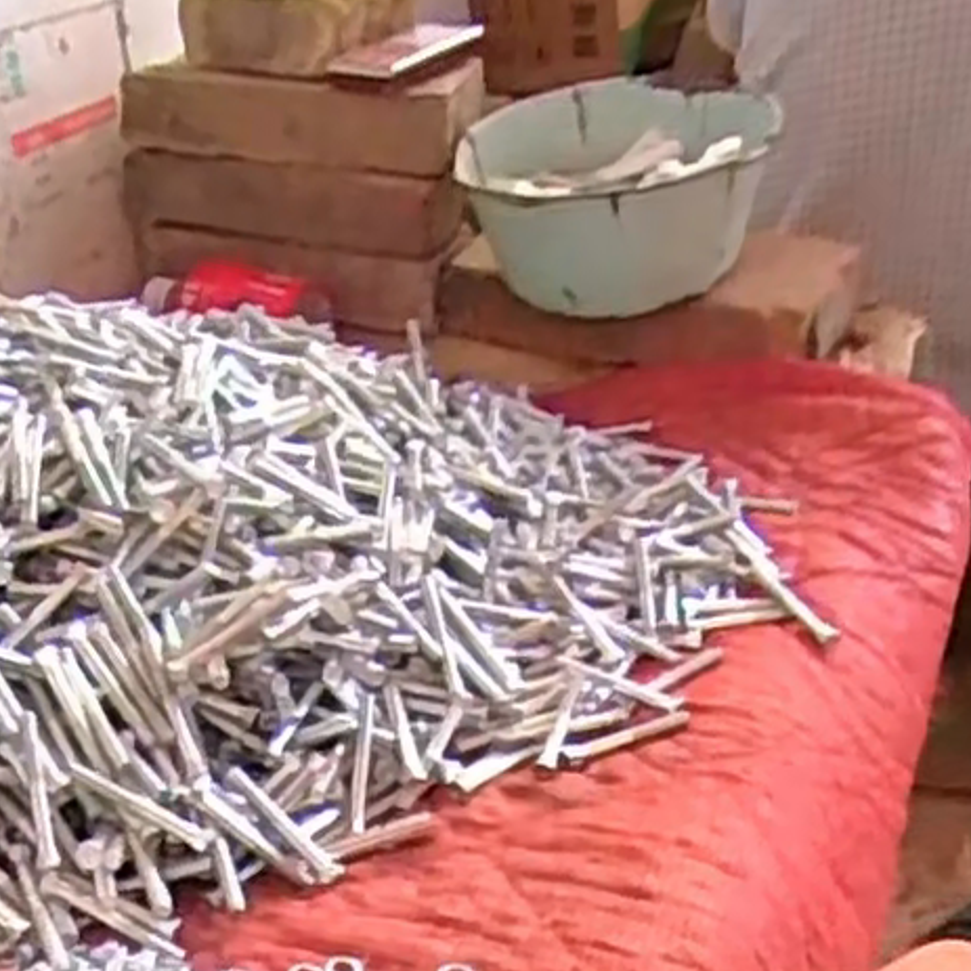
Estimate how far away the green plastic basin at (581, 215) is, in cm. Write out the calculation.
Edges: (453, 174), (762, 174)
Physical size ≈ 19.2 cm
Apparent size = 762 - 453 = 309 px
Focal length ≈ 1390 px
Distance = focal length * physical size / apparent size = 1390 * 19.2 / 309 = 86.4 cm
